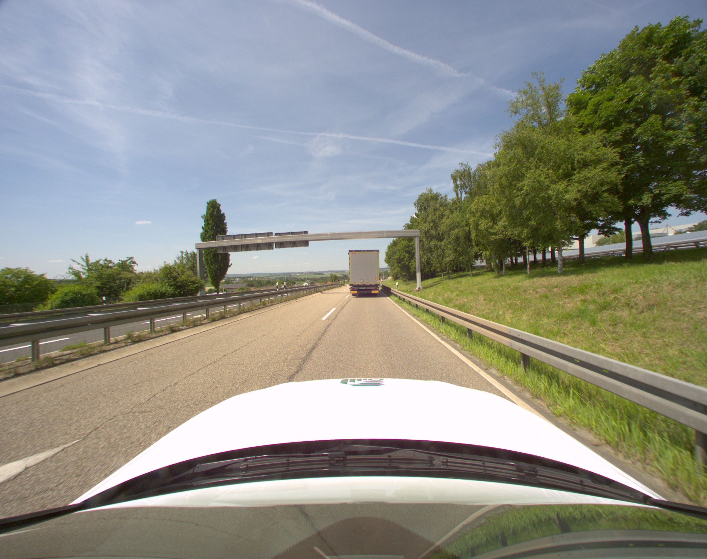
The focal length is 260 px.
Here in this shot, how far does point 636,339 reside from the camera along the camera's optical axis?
229 inches

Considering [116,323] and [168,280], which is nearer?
[116,323]

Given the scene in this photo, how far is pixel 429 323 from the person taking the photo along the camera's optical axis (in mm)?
8528

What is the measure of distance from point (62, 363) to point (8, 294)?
2543 centimetres

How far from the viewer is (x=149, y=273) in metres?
26.3

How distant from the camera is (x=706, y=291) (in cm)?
640

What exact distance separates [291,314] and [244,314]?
6.66ft

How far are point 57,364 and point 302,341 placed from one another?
439cm

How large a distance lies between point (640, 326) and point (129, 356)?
11704 millimetres

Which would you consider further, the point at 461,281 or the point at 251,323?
the point at 461,281

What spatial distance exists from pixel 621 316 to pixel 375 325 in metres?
6.61

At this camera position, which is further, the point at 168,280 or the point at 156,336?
the point at 168,280

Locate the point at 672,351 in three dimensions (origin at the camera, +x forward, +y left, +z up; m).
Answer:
(5.00, -5.94, -1.36)

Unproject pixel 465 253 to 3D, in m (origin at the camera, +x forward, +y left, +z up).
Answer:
(26.67, -10.78, 2.45)

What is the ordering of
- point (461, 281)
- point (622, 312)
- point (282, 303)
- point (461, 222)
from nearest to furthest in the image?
point (622, 312)
point (282, 303)
point (461, 281)
point (461, 222)

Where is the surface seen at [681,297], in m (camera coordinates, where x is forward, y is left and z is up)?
(6.64, -8.11, -0.49)

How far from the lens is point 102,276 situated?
80.4 feet

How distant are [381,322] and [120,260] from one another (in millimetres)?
33408

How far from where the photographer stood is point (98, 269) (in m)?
27.7

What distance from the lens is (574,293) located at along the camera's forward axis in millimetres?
10115

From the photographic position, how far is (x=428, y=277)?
4555 cm

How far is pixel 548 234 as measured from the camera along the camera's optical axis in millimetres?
13464

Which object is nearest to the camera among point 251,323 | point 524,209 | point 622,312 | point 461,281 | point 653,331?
point 653,331
